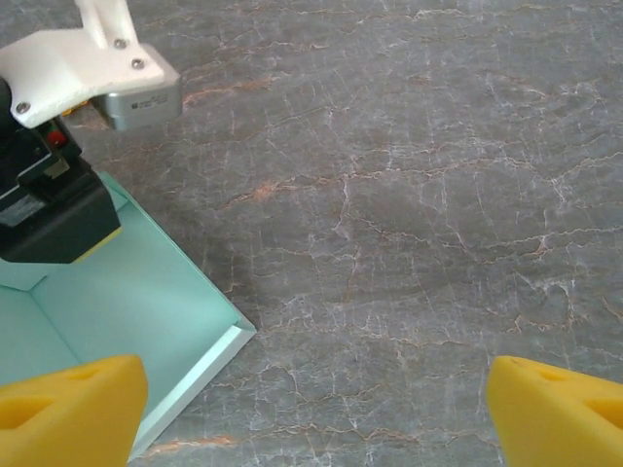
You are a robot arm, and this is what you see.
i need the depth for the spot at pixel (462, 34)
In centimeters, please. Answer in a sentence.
Seen from the camera, the spot at pixel (462, 34) lies at a depth of 31.5 cm.
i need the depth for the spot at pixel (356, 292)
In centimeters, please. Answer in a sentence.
Seen from the camera, the spot at pixel (356, 292) lies at a depth of 25.4 cm.
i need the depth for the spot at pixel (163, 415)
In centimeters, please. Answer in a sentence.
Seen from the camera, the spot at pixel (163, 415) lies at a depth of 20.5 cm.
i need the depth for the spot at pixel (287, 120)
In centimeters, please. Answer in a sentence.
Seen from the camera, the spot at pixel (287, 120) lies at a depth of 30.5 cm.
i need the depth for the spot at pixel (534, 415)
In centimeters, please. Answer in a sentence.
Seen from the camera, the spot at pixel (534, 415) lies at a depth of 7.5 cm.
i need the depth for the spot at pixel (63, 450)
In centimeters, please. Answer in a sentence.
Seen from the camera, the spot at pixel (63, 450) lies at a depth of 6.6 cm.
